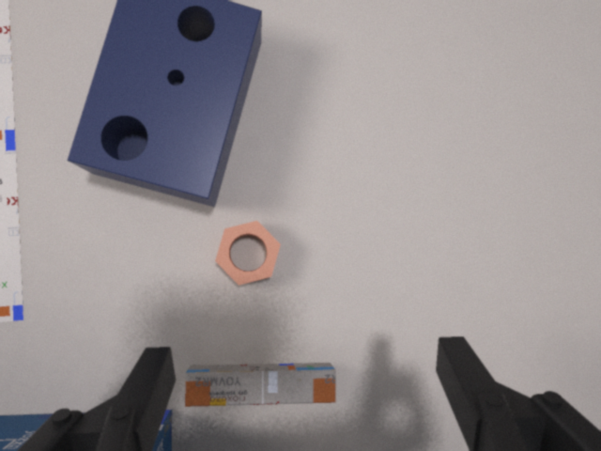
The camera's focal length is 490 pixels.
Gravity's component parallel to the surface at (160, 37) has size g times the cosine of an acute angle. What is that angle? 90 deg
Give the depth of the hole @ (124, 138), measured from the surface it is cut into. 24 mm
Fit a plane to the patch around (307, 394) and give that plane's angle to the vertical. 90 deg
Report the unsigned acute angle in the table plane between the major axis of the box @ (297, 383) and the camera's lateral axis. 0 deg
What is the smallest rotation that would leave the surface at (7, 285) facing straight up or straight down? 0 deg
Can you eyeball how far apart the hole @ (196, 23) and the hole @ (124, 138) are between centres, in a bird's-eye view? 56 mm
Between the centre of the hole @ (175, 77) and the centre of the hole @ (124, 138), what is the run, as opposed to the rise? 32 mm
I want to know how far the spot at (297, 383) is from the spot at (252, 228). 70 mm
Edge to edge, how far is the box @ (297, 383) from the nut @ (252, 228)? 37 mm
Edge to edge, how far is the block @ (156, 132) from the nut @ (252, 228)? 12 mm
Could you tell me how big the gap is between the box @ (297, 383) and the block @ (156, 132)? 72 mm
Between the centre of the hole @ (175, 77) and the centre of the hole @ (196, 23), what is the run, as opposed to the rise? 24 mm
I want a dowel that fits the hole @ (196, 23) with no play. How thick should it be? 15 mm
